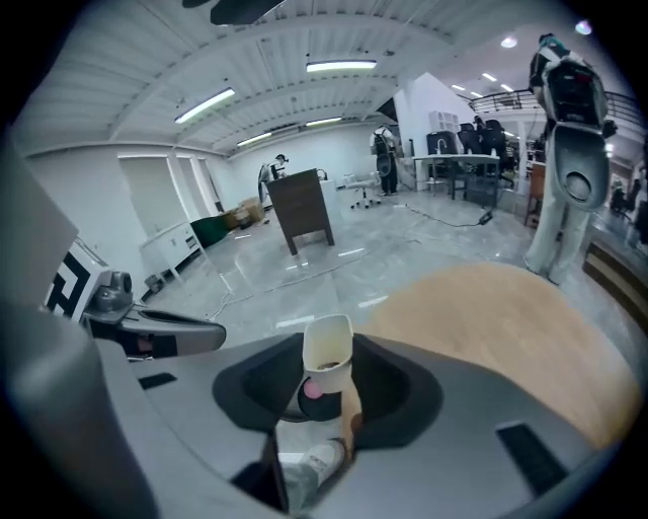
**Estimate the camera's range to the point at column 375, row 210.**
Around 2244 mm.

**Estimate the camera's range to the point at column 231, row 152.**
Around 4310 mm.

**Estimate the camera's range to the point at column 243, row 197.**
Around 4999 mm.

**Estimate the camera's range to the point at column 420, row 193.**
Around 2771 mm.

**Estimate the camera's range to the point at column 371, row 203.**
Around 2658 mm.

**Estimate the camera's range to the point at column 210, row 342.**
Around 109 mm.

